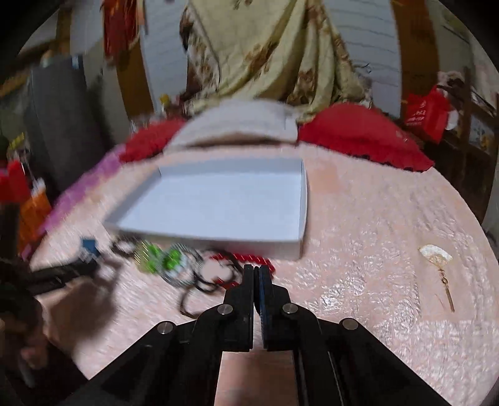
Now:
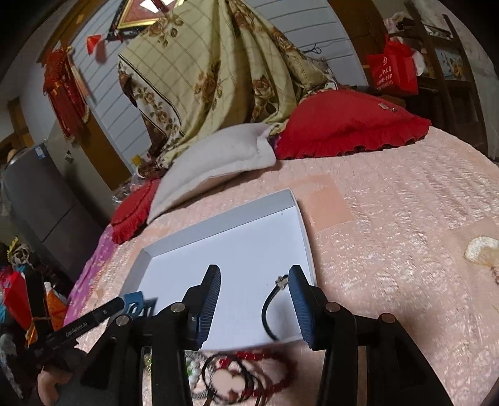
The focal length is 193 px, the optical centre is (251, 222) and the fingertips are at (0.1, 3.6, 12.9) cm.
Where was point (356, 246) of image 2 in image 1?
[338, 210]
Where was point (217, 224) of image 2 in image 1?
[232, 166]
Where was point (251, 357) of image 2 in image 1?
[243, 258]
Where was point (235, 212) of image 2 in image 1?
[251, 161]
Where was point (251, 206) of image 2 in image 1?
[266, 161]
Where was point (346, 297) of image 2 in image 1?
[323, 237]
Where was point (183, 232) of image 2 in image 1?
[198, 164]
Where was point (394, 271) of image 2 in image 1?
[362, 235]
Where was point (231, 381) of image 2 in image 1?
[218, 270]
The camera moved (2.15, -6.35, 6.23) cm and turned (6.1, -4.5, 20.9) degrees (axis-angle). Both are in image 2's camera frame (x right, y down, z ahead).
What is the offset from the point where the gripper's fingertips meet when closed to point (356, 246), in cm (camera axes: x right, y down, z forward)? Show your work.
Same point in image 1: (338, 210)
Lens distortion: too large to triangulate
Depth: about 18.7 cm
Right of the camera: about 11.4 cm
Down from the camera: about 2.6 cm
Offset = (right, down, depth) - fingertips = (11.4, 2.6, 18.7) - (0.1, 3.6, 12.9) = (11.3, -1.0, 5.8) cm
Between the fingers? no
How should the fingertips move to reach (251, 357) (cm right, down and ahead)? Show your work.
Same point in image 1: (243, 258)
Lens distortion: too large to triangulate
Depth: about 14.5 cm
Right of the camera: about 0.0 cm
Down from the camera: about 12.4 cm
Offset = (right, down, depth) - fingertips = (0.0, 12.4, 14.5) - (0.1, 3.6, 12.9) = (-0.1, 8.8, 1.6) cm
Between the fingers? no
